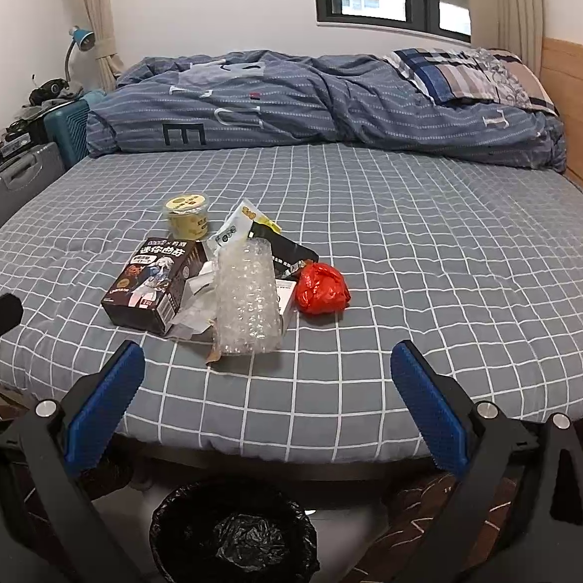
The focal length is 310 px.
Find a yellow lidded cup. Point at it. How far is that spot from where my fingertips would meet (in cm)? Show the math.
Where the fingertips would meet: pixel (272, 345), depth ≈ 12.9 cm
Yellow lidded cup: pixel (188, 216), depth ≈ 50.5 cm
Ahead = object depth - fingertip depth = 50.5 - 12.9 = 37.6 cm
Right of the fingertips ≈ -13.9 cm
Down from the fingertips ≈ -11.1 cm
Distance = √(ahead² + right² + down²) = √(37.6² + (-13.9)² + (-11.1)²) = 41.6 cm
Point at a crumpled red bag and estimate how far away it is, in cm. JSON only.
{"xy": [321, 288], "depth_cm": 36.3}
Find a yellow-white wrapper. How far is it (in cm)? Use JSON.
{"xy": [236, 227], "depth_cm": 42.5}
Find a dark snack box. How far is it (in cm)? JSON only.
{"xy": [154, 285], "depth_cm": 37.5}
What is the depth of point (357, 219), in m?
0.573
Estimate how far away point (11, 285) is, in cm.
44.7
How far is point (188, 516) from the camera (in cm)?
43.0
